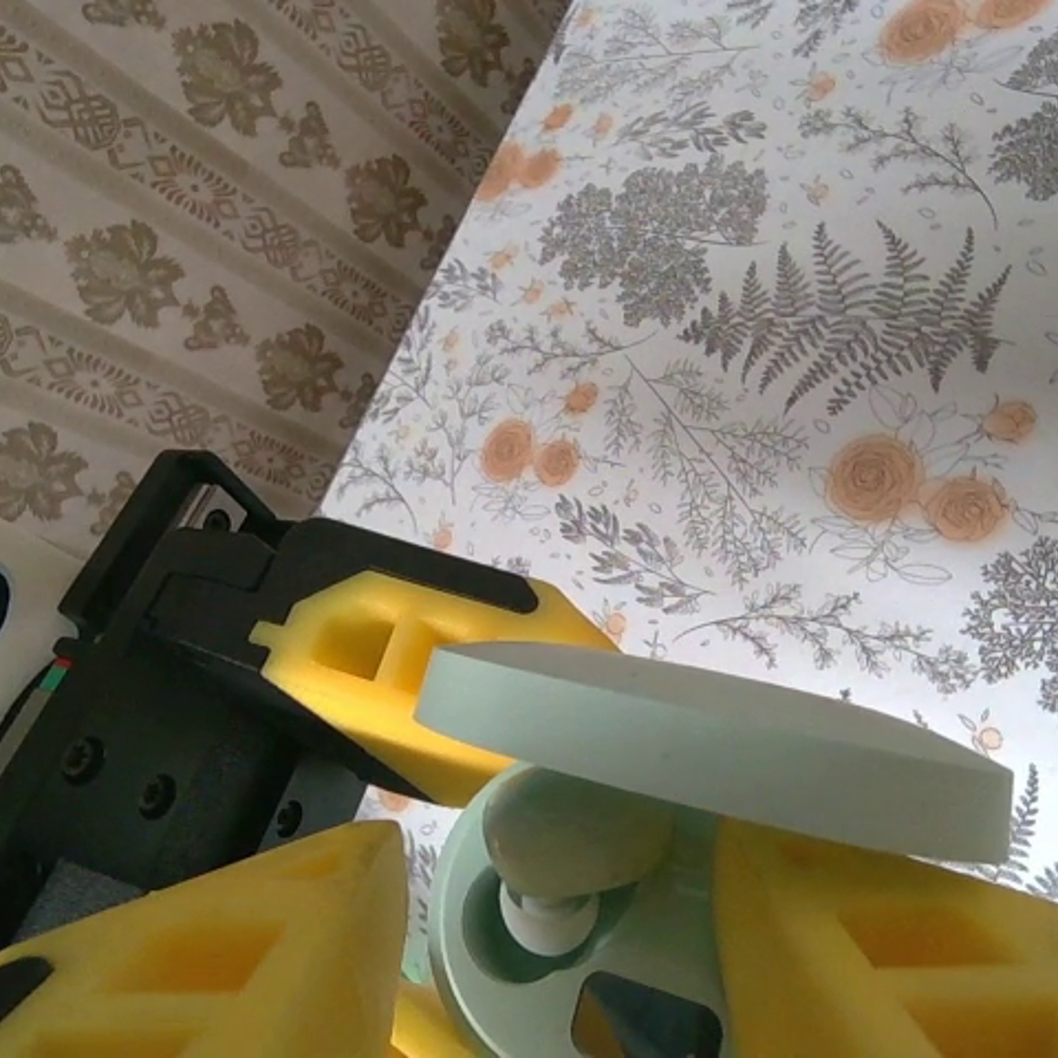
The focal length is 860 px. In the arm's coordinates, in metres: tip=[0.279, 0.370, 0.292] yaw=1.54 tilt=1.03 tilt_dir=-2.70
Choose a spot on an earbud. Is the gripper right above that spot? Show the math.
Earbud: at (569, 838)
Spot straight below the gripper: (564, 856)
Offset right in the picture ≈ 0.000 m
Offset up in the picture ≈ 0.002 m
Picture right, in the arm's axes = (cos(yaw), sin(yaw)) = (cos(1.54), sin(1.54)) = (0.031, 1.000)
Picture up, in the arm's axes = (-sin(yaw), cos(yaw)) = (-1.000, 0.031)
Move = offset right × picture right + offset up × picture up = 0.000 × (0.031, 1.000) + 0.002 × (-1.000, 0.031) = (-0.002, 0.000) m
Goal = tip + move = (0.279, 0.370) + (-0.002, 0.000) = (0.277, 0.370) m
Distance to move = √((-0.002)² + 0.000²) = 0.002 m
Lined up (within 0.02 m)? 0.002 < 0.02, so yes
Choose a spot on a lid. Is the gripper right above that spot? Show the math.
Lid: at (721, 743)
Spot straight below the gripper: (564, 856)
Offset right in the picture ≈ 0.028 m
Offset up in the picture ≈ 0.006 m
Picture right, in the arm's axes = (cos(yaw), sin(yaw)) = (cos(1.54), sin(1.54)) = (0.031, 1.000)
Picture up, in the arm's axes = (-sin(yaw), cos(yaw)) = (-1.000, 0.031)
Move = offset right × picture right + offset up × picture up = 0.028 × (0.031, 1.000) + 0.006 × (-1.000, 0.031) = (-0.005, 0.028) m
Goal = tip + move = (0.279, 0.370) + (-0.005, 0.028) = (0.274, 0.398) m
Distance to move = √((-0.005)² + 0.028²) = 0.028 m
Lined up (within 0.02 m)? 0.028 ≥ 0.02, so no
